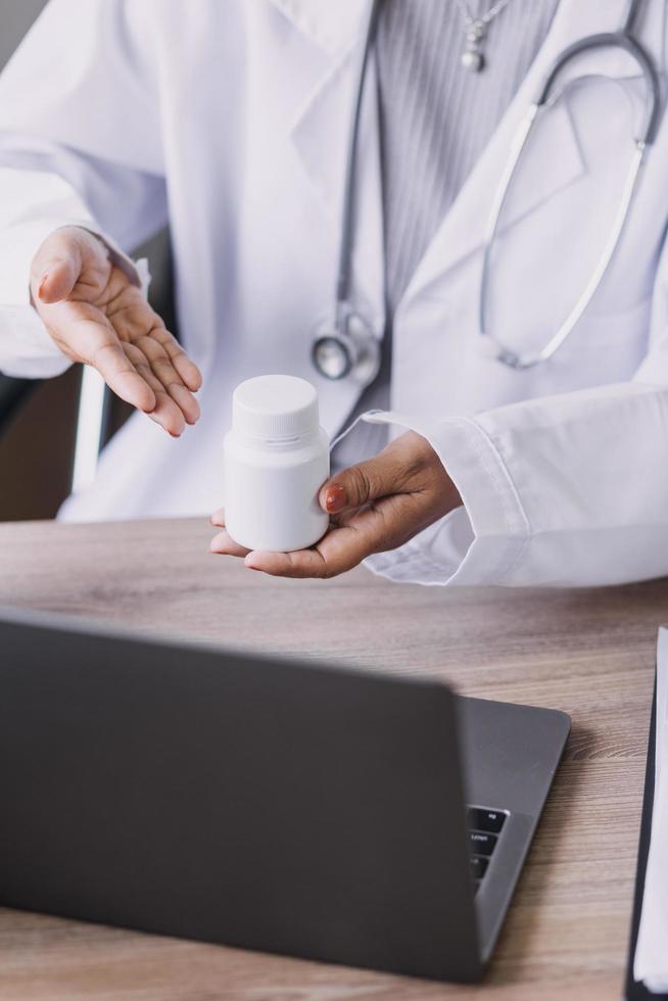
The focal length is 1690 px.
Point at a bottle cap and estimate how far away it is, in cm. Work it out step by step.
Location: (275, 408)
Edge pixels: (232, 408), (317, 408)
Size in the image = 317 - 232 = 85 px
Actual size ≈ 4.0 cm
Distance from the camera = focal length · actual size / size in the image = 1690 · 4.0 / 85 = 79.5 cm
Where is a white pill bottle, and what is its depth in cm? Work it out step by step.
Location: (275, 465)
Edge pixels: (275, 375), (275, 551)
Size in the image = 551 - 375 = 176 px
Actual size ≈ 8.5 cm
Distance from the camera = focal length · actual size / size in the image = 1690 · 8.5 / 176 = 81.6 cm
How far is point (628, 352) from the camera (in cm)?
121.1
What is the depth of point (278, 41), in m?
1.186
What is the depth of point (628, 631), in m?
0.928
